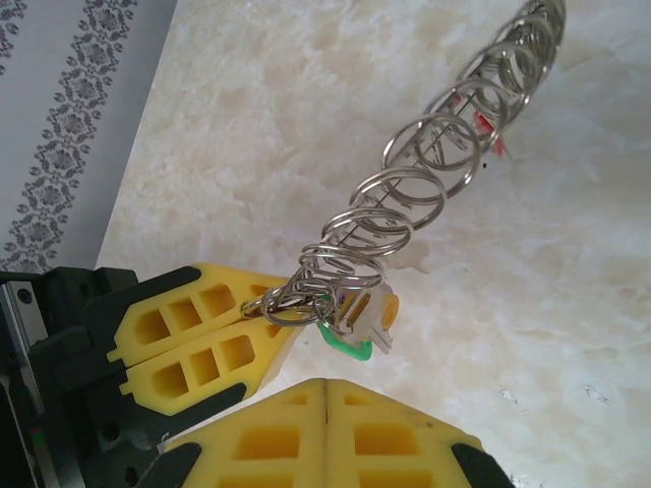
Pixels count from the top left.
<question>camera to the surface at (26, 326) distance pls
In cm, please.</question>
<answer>The surface at (26, 326) sits 13.9cm from the camera.</answer>
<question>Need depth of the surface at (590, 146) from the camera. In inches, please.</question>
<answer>The distance from the camera to the surface at (590, 146) is 11.0in.</answer>
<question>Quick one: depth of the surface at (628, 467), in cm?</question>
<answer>The distance from the camera to the surface at (628, 467) is 23.5cm.</answer>
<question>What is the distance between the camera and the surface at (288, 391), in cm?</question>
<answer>The surface at (288, 391) appears at a camera distance of 8.3cm.</answer>
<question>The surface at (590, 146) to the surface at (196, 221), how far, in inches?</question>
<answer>The segment joining the surface at (590, 146) and the surface at (196, 221) has a length of 16.6in.</answer>
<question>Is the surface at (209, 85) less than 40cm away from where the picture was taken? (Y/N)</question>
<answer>N</answer>
